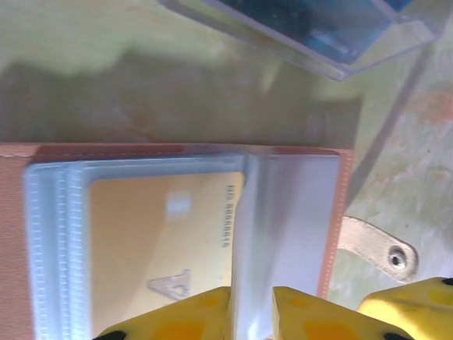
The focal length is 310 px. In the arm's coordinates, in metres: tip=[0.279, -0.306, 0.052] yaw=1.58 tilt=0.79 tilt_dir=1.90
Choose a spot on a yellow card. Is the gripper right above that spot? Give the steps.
Yellow card: at (157, 235)
Spot straight below the gripper: (206, 253)
Gap right in the picture ~ -0.019 m
Gap up in the picture ~ 0.013 m
Picture right, in the arm's axes = (cos(yaw), sin(yaw)) = (cos(1.58), sin(1.58)) = (-0.009, 1.000)
Picture up, in the arm's axes = (-sin(yaw), cos(yaw)) = (-1.000, -0.009)
Move = gap right * picture right + gap up * picture up = -0.019 * (-0.009, 1.000) + 0.013 * (-1.000, -0.009) = (-0.013, -0.019) m
Goal = tip + move = (0.279, -0.306) + (-0.013, -0.019) = (0.266, -0.325) m
Length of the move = sqrt((-0.013)**2 + (-0.019)**2) = 0.023 m
Lined up (within 0.02 m)? 0.023 >= 0.02, so no
